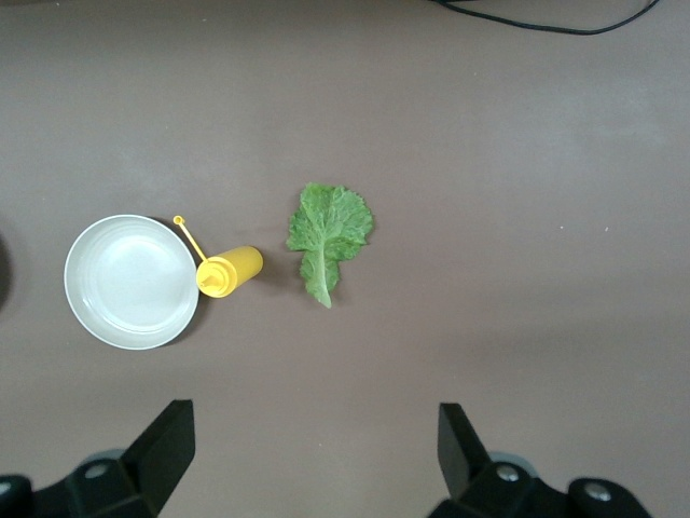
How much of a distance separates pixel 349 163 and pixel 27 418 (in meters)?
0.65

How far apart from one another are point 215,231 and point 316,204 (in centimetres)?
15.8

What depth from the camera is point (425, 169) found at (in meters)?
0.59

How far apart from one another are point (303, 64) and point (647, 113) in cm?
48.4

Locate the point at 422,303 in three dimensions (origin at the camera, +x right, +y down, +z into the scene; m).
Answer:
(0.109, 0.063, 0.615)

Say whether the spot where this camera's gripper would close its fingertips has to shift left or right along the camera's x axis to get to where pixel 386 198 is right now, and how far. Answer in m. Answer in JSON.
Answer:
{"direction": "right", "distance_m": 0.066}

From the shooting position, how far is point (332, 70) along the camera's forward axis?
1.902 feet

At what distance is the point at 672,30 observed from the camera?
562mm

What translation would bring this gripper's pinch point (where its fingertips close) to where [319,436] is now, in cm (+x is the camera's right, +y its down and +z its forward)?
(-3.3, 21.3, 48.2)

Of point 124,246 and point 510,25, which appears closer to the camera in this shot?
point 510,25

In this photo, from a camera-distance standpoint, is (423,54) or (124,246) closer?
(423,54)

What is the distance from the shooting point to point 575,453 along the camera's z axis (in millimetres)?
636

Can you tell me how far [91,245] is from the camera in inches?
23.81

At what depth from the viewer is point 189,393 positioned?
0.64 meters

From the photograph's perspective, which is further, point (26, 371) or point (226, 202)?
point (26, 371)

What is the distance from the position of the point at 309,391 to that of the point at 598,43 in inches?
25.29

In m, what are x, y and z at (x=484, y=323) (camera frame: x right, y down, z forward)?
(0.202, 0.092, 0.616)

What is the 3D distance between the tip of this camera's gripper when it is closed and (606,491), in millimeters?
99

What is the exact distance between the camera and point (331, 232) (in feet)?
1.92

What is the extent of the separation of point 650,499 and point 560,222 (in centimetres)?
45.6

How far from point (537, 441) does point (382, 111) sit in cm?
54.7

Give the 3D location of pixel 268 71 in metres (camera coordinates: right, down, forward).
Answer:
(-0.111, -0.265, 0.582)

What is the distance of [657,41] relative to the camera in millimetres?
564

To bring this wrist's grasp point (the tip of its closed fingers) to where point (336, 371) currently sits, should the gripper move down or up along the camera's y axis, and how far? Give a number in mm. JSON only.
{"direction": "down", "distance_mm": 108}

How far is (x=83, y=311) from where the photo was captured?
0.61 meters
